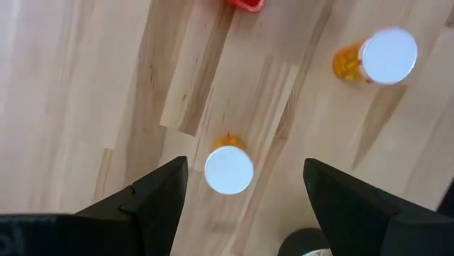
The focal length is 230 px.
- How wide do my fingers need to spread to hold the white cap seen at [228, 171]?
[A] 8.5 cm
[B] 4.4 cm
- B
